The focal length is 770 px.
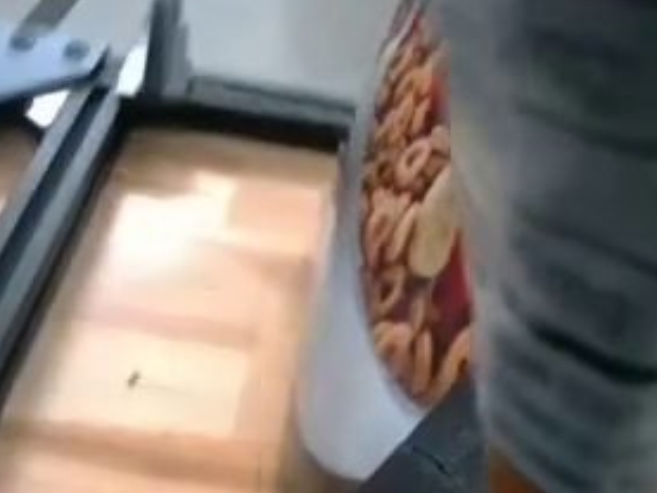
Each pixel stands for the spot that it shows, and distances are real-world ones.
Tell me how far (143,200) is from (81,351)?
73mm

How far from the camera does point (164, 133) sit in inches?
13.41

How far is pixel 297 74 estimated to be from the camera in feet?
6.403

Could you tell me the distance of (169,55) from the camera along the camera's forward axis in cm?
33.2

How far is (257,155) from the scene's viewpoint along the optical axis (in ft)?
1.112

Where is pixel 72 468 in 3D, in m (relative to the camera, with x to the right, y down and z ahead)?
(-0.072, 0.064, 0.236)

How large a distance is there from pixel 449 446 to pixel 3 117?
28.6 centimetres

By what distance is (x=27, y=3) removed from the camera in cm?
202.0

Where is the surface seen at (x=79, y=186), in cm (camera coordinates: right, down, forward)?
(-8.6, -2.1, 28.9)

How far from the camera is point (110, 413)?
0.249 meters

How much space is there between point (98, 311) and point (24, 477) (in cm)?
6.1

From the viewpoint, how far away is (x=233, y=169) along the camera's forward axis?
0.331 meters

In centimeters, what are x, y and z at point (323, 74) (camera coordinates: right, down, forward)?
(-0.4, -43.3, 196.4)

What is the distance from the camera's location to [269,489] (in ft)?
0.772

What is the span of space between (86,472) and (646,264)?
0.218 metres

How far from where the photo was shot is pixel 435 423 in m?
0.078
